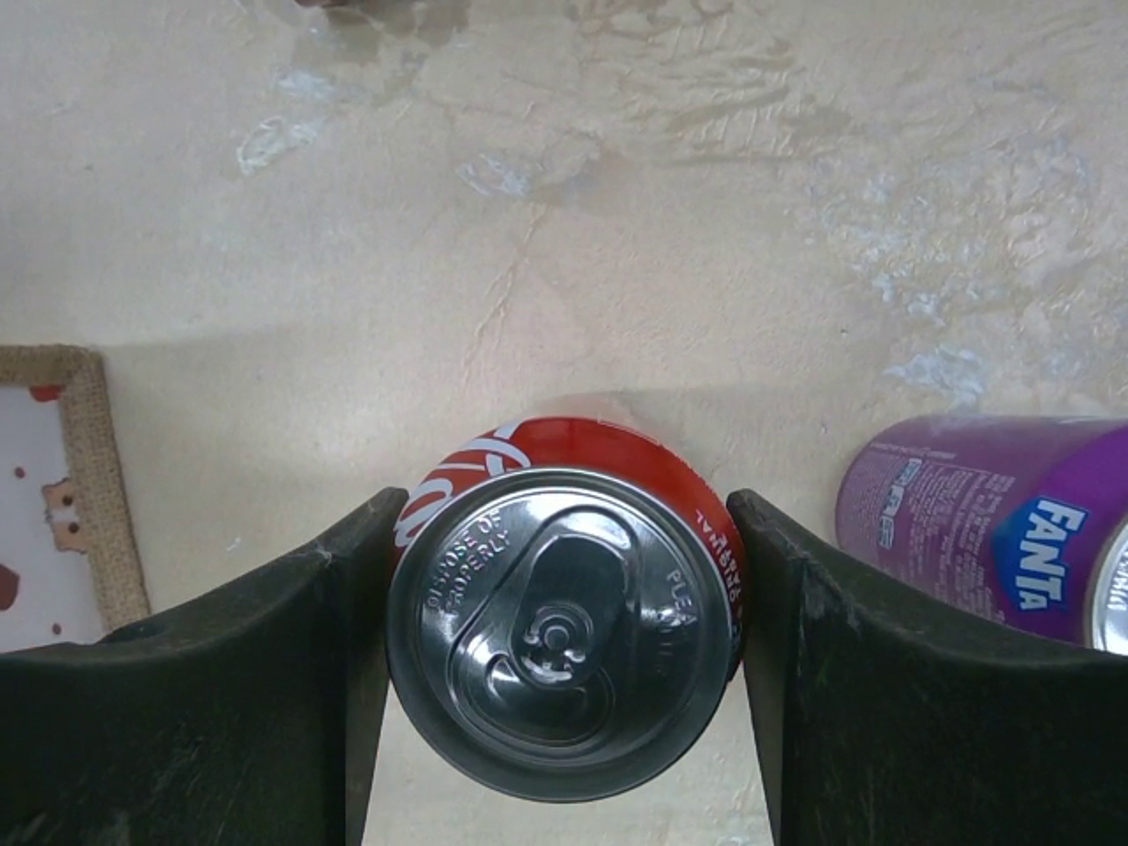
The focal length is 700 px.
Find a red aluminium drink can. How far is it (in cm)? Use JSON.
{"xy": [566, 603], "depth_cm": 10.8}
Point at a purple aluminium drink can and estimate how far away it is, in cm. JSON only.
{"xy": [993, 512], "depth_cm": 13.6}
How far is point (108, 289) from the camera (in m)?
0.232
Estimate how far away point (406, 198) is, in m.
0.228
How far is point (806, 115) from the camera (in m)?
0.222
